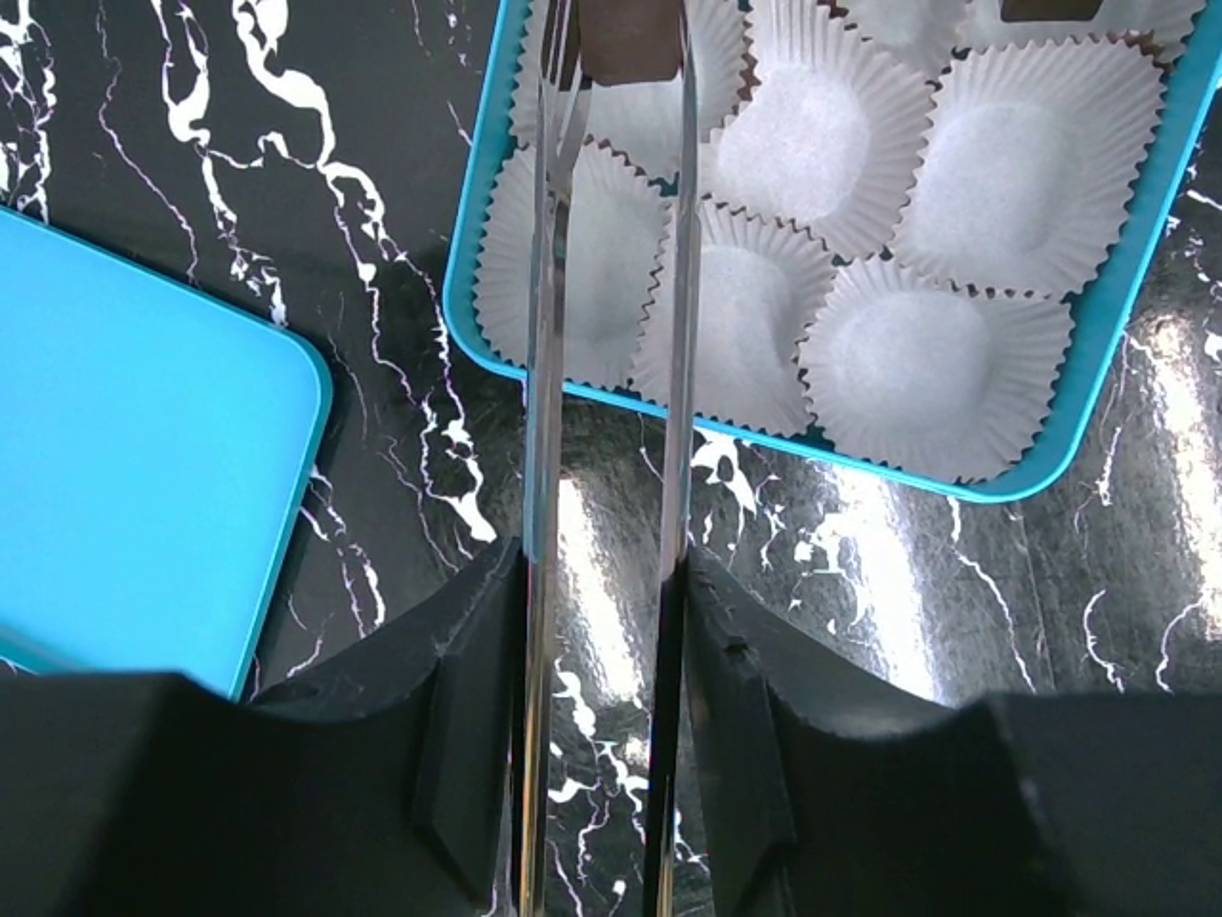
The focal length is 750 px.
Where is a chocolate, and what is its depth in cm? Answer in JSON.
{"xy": [631, 37], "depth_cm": 14.8}
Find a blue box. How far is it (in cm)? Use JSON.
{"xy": [1100, 310], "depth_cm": 20.4}
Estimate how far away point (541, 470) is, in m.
0.14
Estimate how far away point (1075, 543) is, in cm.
25.7
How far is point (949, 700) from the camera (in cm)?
27.3
